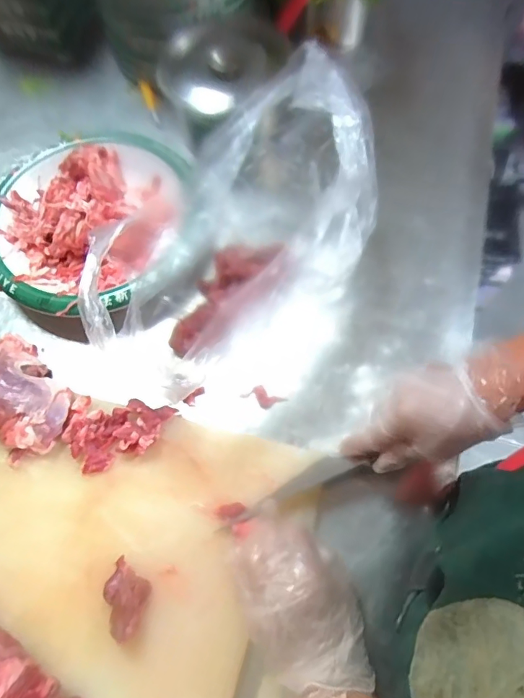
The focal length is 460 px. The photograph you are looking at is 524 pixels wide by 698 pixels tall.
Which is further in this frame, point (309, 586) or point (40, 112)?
point (40, 112)

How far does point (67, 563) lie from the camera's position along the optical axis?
0.416 metres

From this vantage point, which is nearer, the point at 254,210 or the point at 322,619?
the point at 322,619

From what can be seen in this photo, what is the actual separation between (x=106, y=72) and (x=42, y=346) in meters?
0.537

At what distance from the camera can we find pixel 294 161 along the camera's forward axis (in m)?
0.518

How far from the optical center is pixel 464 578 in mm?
227

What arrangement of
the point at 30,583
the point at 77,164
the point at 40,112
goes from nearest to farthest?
1. the point at 30,583
2. the point at 77,164
3. the point at 40,112

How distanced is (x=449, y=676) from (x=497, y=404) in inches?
6.98

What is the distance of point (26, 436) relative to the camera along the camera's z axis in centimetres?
44.0

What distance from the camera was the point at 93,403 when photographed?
0.474m

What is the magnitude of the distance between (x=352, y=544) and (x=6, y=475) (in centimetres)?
34.2

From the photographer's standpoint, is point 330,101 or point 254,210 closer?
point 330,101

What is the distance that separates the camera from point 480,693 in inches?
8.10

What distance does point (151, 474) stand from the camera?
1.424ft

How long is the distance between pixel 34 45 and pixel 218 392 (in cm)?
80.3

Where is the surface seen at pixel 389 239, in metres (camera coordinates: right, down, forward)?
(0.158, -0.136, 0.564)

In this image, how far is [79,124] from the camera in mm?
737

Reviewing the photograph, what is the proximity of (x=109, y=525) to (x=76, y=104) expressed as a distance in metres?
0.677

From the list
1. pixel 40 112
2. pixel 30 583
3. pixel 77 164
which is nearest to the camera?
pixel 30 583

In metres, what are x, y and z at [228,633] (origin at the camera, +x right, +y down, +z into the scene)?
(-0.029, 0.243, 0.389)

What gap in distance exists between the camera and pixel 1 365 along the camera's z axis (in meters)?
0.470

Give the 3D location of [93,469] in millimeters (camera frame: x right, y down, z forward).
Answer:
(-160, 115, 436)

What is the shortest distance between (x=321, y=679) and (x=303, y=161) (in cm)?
48.7
